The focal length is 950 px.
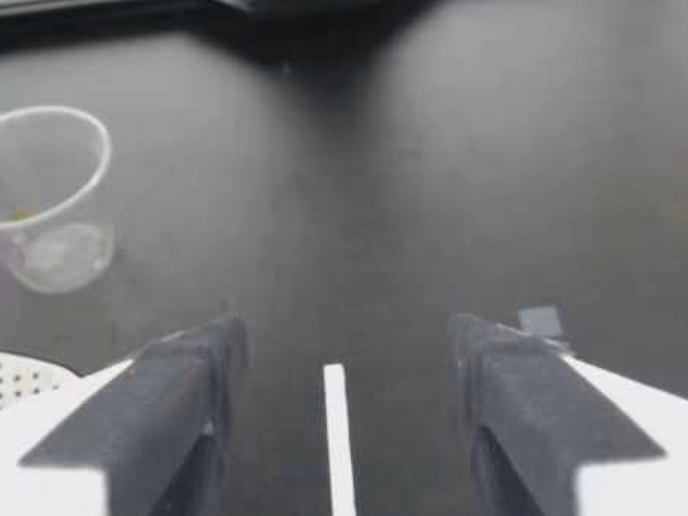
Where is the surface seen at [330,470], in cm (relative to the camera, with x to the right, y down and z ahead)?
(-0.6, 9.6, 42.8)

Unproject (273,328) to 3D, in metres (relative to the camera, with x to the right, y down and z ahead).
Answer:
(-0.036, 0.036, 0.486)

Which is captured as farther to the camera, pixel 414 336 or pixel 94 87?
pixel 94 87

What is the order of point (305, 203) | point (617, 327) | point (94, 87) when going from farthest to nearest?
point (94, 87), point (305, 203), point (617, 327)

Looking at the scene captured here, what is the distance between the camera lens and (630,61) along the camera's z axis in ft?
1.968

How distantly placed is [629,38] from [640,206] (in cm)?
15.2

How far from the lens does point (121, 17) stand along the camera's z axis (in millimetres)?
686

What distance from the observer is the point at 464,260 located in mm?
504

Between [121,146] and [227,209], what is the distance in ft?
0.309

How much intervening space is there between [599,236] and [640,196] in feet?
0.129

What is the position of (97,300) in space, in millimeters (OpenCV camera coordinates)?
(-132, 23, 511)

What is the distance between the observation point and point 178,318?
497 millimetres

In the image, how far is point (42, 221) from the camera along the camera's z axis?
0.458 m

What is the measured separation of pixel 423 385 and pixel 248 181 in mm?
178

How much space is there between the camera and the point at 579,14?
638 mm

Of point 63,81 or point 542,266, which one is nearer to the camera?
point 542,266

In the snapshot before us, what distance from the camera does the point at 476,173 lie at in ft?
1.793

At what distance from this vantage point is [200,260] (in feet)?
1.715

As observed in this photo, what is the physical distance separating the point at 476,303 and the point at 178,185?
0.195m

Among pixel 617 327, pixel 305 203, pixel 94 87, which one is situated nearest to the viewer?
pixel 617 327

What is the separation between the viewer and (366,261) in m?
0.510

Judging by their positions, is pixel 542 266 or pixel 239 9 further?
pixel 239 9

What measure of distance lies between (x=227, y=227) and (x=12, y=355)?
140 mm
